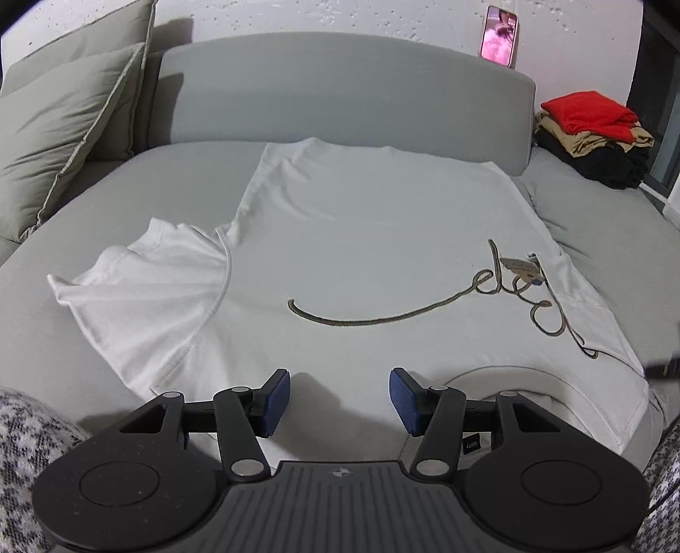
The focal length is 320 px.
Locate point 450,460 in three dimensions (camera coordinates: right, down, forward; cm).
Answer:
(2.3, 3.5, 6.1)

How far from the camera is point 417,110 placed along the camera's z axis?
0.513 meters

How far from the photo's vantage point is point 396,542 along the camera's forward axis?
0.130 ft

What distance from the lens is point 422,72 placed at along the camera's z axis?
1.578 ft

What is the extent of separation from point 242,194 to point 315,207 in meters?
0.102

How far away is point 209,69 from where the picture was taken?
49.5 centimetres

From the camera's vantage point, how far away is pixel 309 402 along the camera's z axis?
17.9 cm

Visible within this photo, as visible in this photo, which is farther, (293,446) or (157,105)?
(157,105)

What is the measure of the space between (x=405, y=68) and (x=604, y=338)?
0.554 meters

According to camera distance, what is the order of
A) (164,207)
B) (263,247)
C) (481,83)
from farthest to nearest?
(481,83), (164,207), (263,247)

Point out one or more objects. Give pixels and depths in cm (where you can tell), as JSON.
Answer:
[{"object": "looping brown script", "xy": [355, 323], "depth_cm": 22.6}, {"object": "pink-lit phone", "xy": [500, 35]}, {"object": "grey pillows", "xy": [72, 127]}, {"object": "grey padded headboard", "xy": [341, 85], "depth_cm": 50.3}, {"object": "grey bed", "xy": [162, 171], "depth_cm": 42.8}]

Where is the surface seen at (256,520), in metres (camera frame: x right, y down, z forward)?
(-0.015, 0.038, 0.043)

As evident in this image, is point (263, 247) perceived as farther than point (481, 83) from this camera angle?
No

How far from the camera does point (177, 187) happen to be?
14.98 inches

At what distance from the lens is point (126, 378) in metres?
0.160

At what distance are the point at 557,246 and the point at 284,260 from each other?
346mm

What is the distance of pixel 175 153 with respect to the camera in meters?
0.494

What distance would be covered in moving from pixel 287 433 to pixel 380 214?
0.260m
